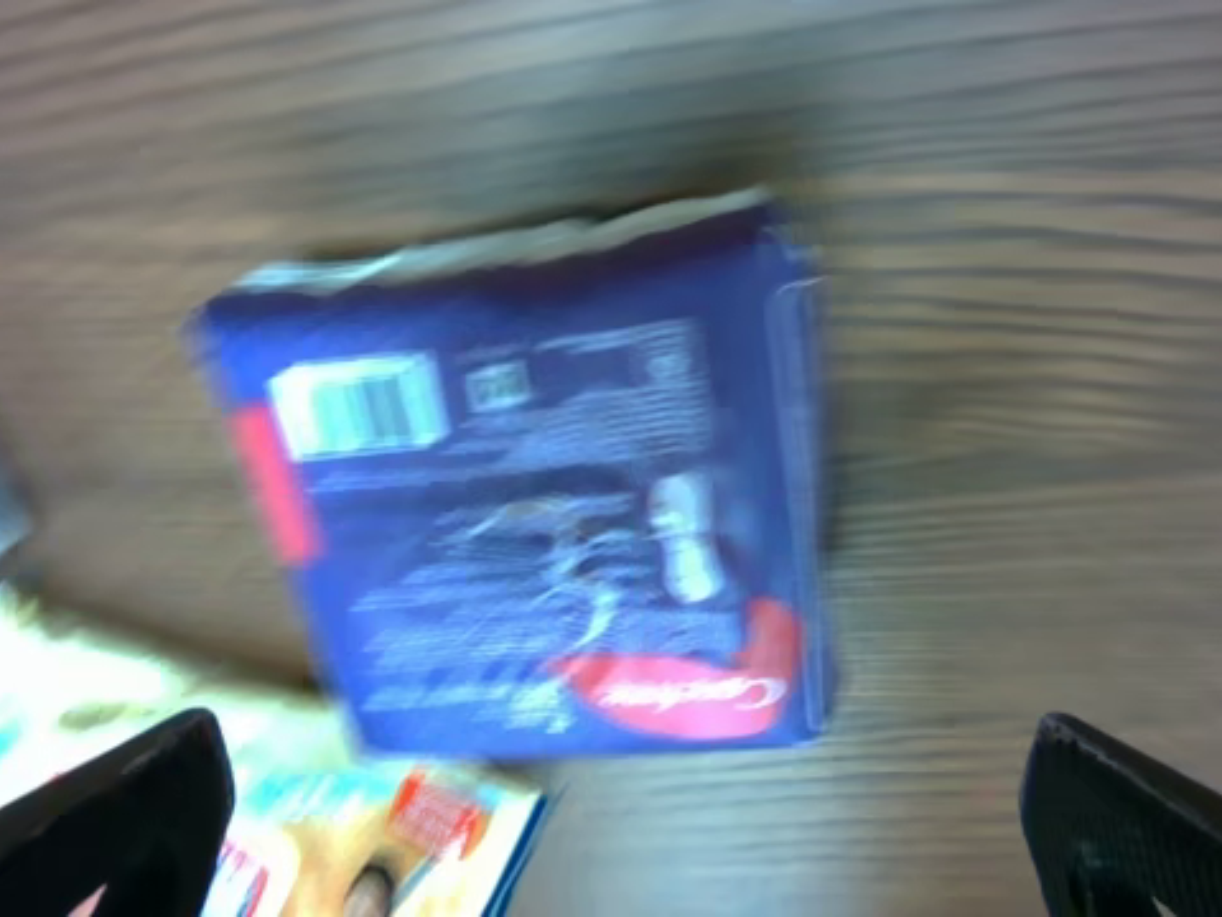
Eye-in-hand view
> Identify the smaller object in real life: the barcode at (x=355, y=406) or the snack bag at (x=523, y=398).
the barcode
> Hey, how would you shift the snack bag at (x=523, y=398) so it ends up where the barcode at (x=355, y=406) is? Use the camera's left/right, up/down and forward/back. I need it in inches.
left: 1.4 inches, down: 0.0 inches, forward: 0.2 inches
